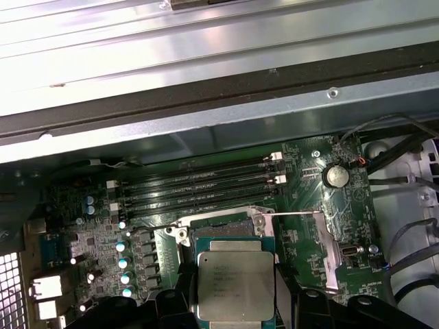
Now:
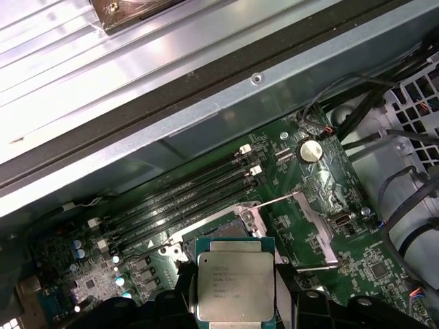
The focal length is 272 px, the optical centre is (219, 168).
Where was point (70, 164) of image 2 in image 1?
[134, 123]
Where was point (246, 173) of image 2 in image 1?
[269, 180]
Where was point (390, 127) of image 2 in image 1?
[419, 176]
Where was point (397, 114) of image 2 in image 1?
[431, 165]
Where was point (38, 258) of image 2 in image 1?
[49, 203]
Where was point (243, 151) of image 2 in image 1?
[274, 158]
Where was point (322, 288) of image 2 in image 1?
hidden
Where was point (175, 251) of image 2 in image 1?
[181, 234]
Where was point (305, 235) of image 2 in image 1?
[308, 255]
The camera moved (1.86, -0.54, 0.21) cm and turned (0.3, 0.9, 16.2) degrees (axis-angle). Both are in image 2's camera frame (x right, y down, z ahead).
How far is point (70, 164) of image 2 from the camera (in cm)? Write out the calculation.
Same point in image 1: (134, 123)
Lens distortion: small
Corrected for the turn = (134, 123) rotated by (-0.3, -0.9, -16.2) degrees = (120, 150)
Parallax in x = 120 - 70 = 50 px
Pixels from centre = 120 - 219 = -99 px
Depth = (focal length * move right - pixels from centre * move ahead) / parallax = (272 * 1.86 - (-99) * 0.21) / 50 = (505.92 - (-20.79)) / 50 = 526.71 / 50 = 10.5 cm
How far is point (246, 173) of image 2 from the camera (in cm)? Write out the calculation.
Same point in image 1: (269, 180)
Lens distortion: small
Corrected for the turn = (269, 180) rotated by (-0.3, -0.9, -16.2) degrees = (266, 168)
Parallax in x = 266 - 246 = 20 px
Pixels from centre = 266 - 219 = 47 px
Depth = (focal length * move right - pixels from centre * move ahead) / parallax = (272 * 1.86 - 47 * 0.21) / 20 = (505.92 - 9.87) / 20 = 496.05 / 20 = 24.8 cm
